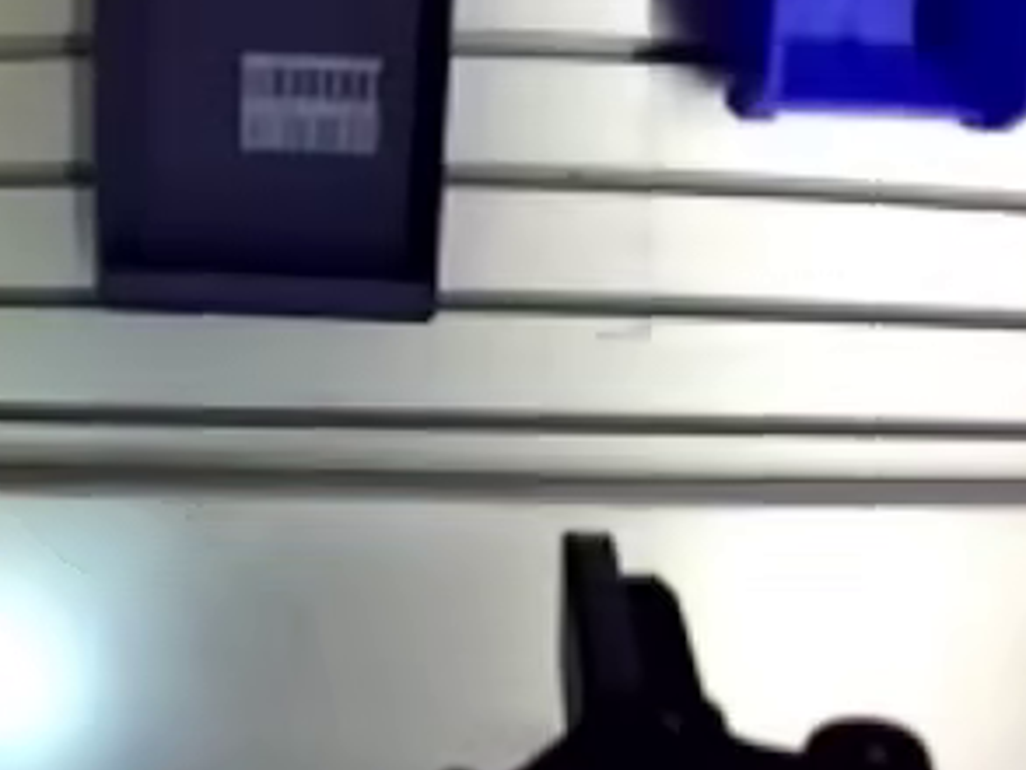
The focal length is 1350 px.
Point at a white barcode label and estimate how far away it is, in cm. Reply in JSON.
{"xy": [306, 92], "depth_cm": 47.6}
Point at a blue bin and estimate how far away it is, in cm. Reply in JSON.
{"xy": [887, 19], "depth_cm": 46.8}
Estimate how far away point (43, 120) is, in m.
0.48
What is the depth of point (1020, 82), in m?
0.42
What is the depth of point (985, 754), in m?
0.59
